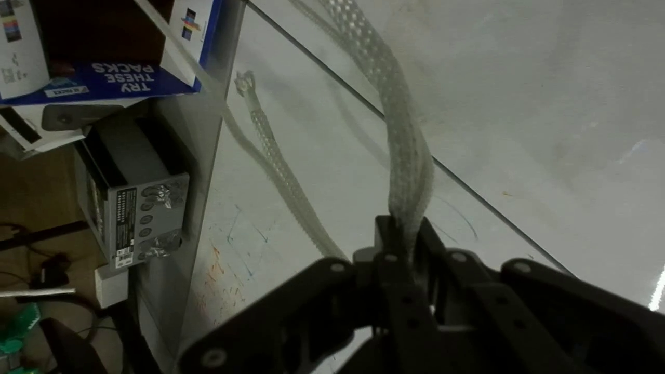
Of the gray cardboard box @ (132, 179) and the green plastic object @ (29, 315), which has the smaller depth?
The gray cardboard box
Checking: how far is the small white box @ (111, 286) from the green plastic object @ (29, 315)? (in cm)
18.3 centimetres
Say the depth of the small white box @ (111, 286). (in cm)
105.6 centimetres
